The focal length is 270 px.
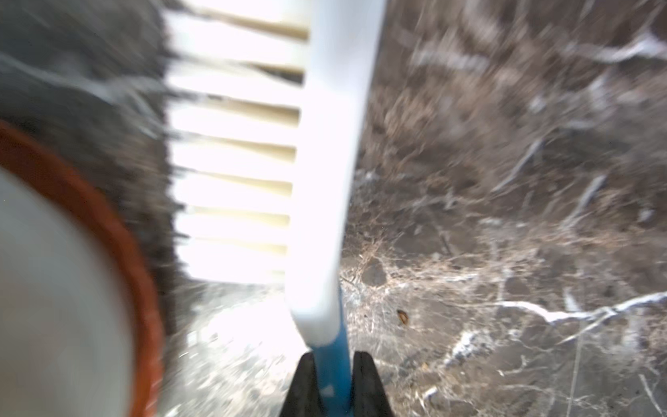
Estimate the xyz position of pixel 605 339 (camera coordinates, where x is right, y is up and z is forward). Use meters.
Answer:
(0.198, -0.089, 0.196)

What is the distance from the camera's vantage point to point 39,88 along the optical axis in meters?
0.14

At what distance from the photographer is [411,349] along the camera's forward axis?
0.581 feet

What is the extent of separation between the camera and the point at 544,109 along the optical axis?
0.559 ft

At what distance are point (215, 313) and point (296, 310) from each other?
0.10 meters

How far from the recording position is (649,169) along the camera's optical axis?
18.5cm

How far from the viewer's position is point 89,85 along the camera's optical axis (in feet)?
0.45

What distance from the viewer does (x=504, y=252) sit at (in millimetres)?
178

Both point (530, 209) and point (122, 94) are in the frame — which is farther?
point (530, 209)

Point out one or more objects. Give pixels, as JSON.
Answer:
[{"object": "white-bristled brush", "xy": [326, 128]}]

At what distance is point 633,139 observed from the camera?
181 mm

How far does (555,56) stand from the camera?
6.58 inches

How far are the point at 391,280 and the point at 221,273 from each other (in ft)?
0.34

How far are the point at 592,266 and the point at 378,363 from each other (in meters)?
0.16

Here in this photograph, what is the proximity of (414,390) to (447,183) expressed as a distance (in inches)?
5.10

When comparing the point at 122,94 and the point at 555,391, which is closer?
the point at 122,94

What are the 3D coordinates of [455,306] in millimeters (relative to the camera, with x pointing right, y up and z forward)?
(80, -60, 178)
